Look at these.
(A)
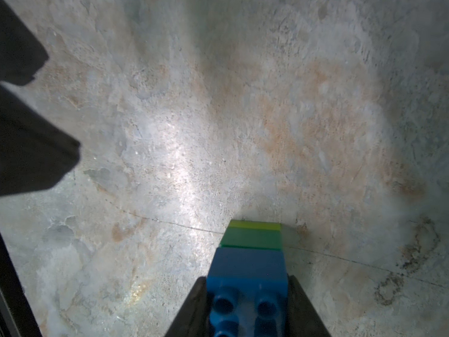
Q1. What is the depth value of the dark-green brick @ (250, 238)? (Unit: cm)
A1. 10.9cm

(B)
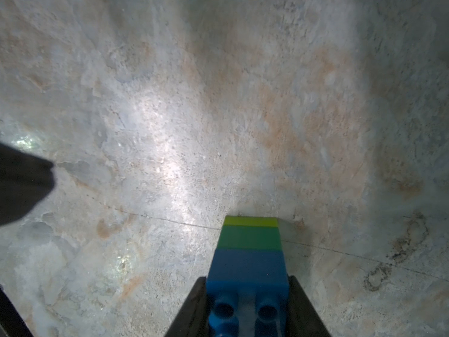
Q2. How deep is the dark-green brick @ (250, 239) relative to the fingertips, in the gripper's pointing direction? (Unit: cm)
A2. 1.9cm

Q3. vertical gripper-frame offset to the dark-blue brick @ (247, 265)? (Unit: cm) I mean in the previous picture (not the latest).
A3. 1.2cm up

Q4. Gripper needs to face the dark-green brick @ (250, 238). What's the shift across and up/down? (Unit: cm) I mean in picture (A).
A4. 0.4cm right; 0.9cm up

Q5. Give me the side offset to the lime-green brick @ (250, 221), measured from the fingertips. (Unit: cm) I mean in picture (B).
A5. 0.4cm right

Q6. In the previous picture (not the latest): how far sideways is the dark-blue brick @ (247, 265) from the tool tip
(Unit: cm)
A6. 0.2cm right

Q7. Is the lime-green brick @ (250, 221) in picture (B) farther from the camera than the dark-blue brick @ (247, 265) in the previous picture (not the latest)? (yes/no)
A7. Yes

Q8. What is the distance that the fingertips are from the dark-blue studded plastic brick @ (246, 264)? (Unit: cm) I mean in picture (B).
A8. 1.2cm

